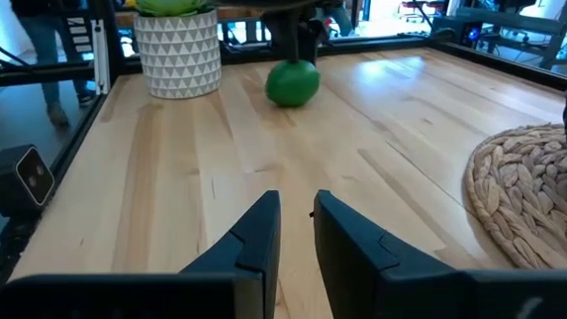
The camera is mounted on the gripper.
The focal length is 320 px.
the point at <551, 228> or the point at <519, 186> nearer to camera The point at <551, 228>.
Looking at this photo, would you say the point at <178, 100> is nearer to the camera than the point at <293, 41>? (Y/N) N.
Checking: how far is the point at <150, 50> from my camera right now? ~49.4 cm.
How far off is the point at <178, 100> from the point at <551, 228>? ~49.5 cm.
